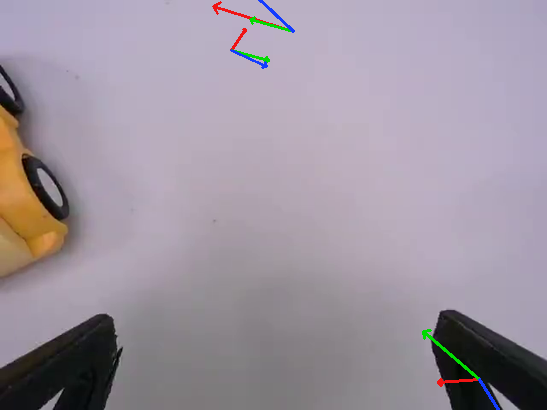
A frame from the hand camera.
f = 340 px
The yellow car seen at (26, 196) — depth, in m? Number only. 0.115
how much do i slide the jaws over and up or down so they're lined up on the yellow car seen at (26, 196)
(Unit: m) left by 0.087, up by 0.026
